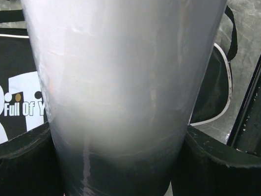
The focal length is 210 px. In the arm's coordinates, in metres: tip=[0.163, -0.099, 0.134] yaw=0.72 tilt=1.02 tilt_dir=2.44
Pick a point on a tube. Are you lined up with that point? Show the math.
Tube: pixel (118, 57)
Where the gripper would land if it went straight down: (120, 113)
Gap right in the picture ≈ 0.026 m
Gap up in the picture ≈ 0.014 m
Picture right, in the arm's axes = (cos(yaw), sin(yaw)) = (cos(0.72), sin(0.72)) = (0.752, 0.659)
Picture up, in the arm's axes = (-sin(yaw), cos(yaw)) = (-0.659, 0.752)
Move = gap right × picture right + gap up × picture up = 0.026 × (0.752, 0.659) + 0.014 × (-0.659, 0.752) = (0.010, 0.028) m
Goal = tip + move = (0.163, -0.099) + (0.010, 0.028) = (0.173, -0.071) m
Length of the move = √(0.010² + 0.028²) = 0.030 m
Lined up (within 0.02 m)? 0.030 ≥ 0.02, so no
